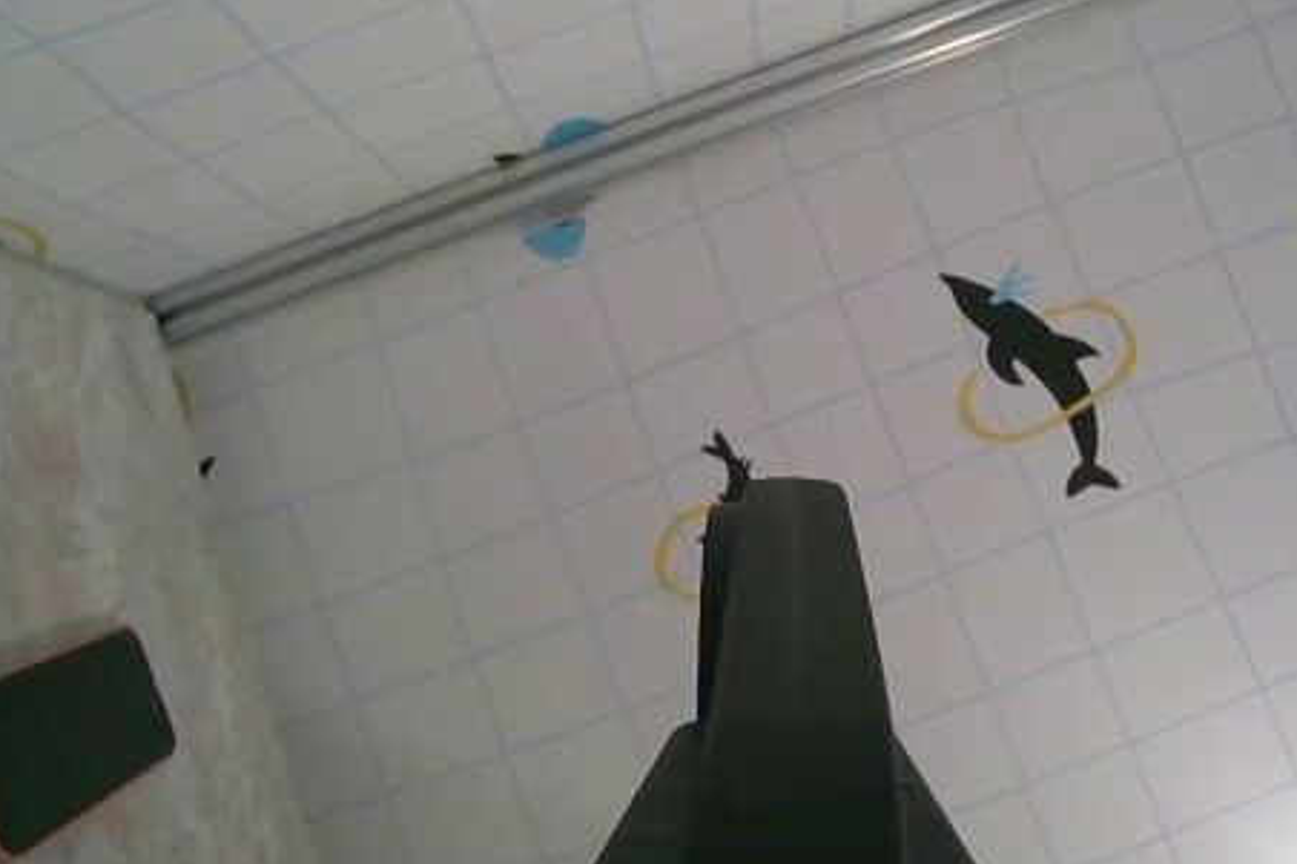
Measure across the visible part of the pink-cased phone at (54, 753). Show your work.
Actual span ≈ 7.2 cm
Opposite edges: (17, 666), (81, 816)
Span in pixels = √((81 − 17)² + (816 − 666)²) = 163 px
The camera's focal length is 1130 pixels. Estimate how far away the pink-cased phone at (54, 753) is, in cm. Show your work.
Distance = focal length × actual span ÷ span in pixels = 1130 × 7.2 ÷ 163 = 49.9 cm
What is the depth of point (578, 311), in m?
0.808
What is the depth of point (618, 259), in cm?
81.2
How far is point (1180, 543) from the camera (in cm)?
78.2
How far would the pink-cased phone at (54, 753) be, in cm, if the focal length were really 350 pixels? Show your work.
Distance = focal length × actual span ÷ span in pixels = 350 × 7.2 ÷ 163 = 15.5 cm
